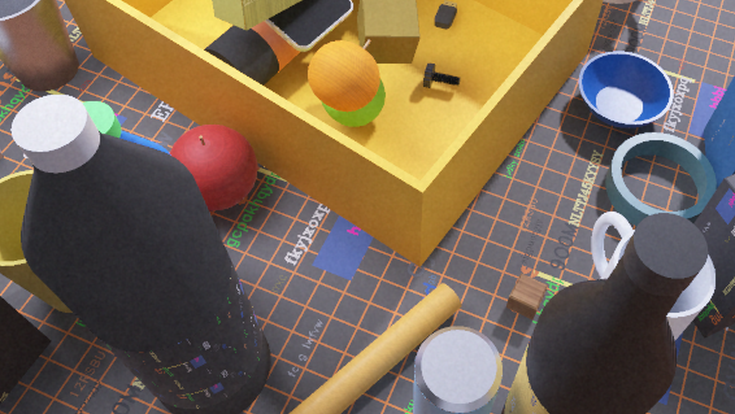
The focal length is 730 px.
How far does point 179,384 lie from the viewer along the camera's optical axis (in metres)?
0.484

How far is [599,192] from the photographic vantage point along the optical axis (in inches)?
25.54

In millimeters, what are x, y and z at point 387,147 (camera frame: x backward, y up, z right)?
(-681, 56, 19)

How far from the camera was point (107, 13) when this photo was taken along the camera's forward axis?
0.648 metres

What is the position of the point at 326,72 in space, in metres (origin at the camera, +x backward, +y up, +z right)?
(-0.589, 0.109, -0.032)

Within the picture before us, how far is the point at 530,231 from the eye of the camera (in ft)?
2.073

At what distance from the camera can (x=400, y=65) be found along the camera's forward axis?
73.1 centimetres

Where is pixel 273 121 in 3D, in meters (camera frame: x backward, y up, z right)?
(-0.591, 0.069, -0.074)

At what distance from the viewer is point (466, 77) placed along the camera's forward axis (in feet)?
2.363

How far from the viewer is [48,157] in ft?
1.034

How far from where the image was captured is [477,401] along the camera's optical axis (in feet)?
1.401

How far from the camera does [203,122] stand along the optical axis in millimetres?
696
